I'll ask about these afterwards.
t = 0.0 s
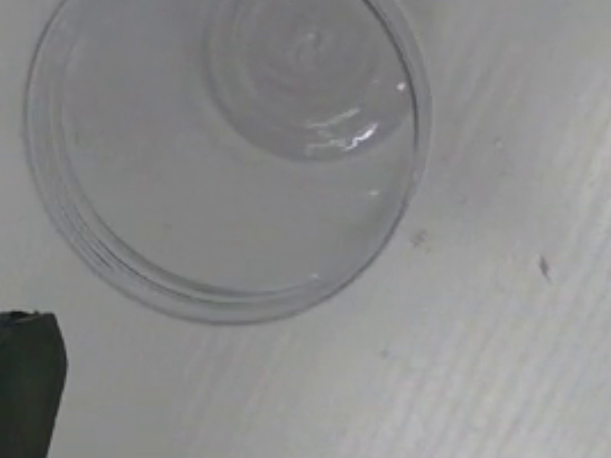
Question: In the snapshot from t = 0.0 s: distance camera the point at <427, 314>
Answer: 10.9 inches

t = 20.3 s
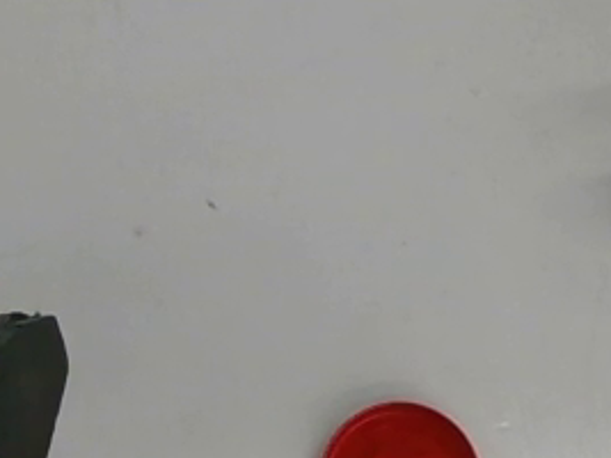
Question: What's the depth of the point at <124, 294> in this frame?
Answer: 17.3 inches

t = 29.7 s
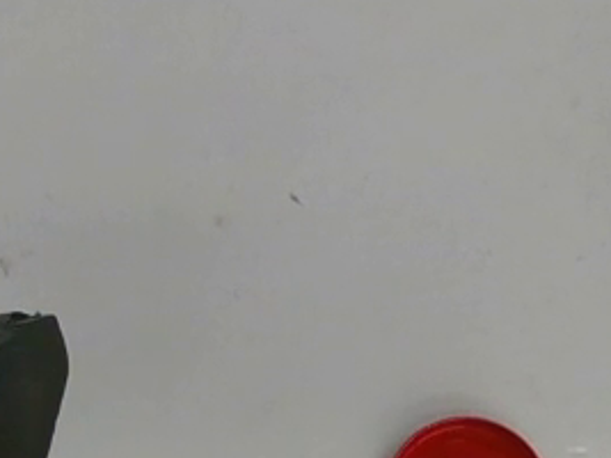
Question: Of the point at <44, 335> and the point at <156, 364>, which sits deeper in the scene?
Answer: The point at <156, 364>

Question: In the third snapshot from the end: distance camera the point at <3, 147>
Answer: 11.1 inches

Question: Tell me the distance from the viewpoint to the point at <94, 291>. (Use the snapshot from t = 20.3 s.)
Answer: 17.4 inches

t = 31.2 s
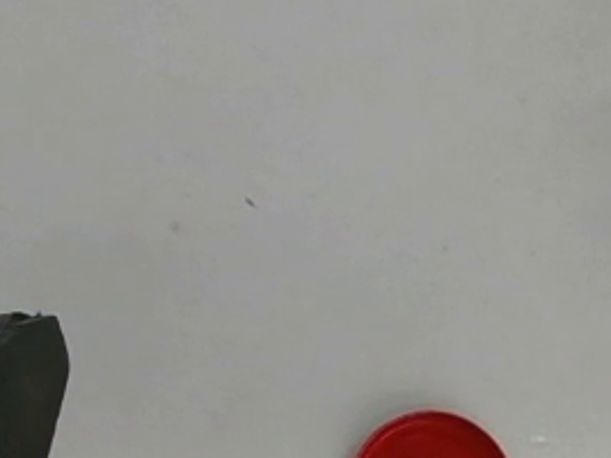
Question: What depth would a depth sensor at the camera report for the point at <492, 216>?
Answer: 17.1 inches

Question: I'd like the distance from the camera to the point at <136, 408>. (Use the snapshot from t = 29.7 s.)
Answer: 16.5 inches

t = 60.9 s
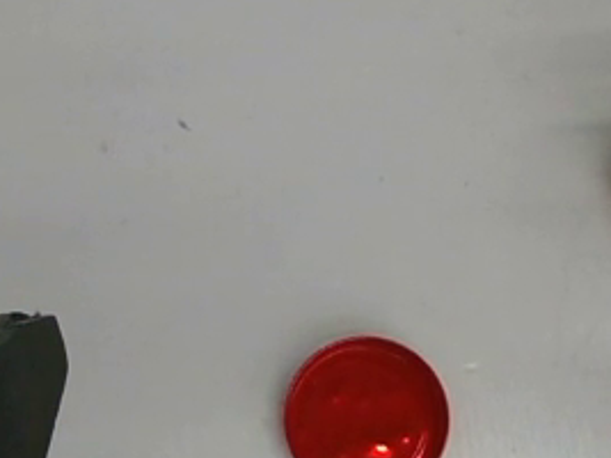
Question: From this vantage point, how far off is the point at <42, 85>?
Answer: 17.6 inches

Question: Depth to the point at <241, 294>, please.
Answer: 16.5 inches

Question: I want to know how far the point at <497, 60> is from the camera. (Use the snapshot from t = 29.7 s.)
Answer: 18.0 inches

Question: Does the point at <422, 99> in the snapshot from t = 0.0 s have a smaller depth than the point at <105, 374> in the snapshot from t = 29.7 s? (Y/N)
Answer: Y

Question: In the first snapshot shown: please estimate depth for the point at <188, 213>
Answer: 11.0 inches

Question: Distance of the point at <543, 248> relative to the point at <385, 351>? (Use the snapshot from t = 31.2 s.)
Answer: 3.2 inches

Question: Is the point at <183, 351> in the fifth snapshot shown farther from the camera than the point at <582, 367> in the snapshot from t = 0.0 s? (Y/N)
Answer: Y

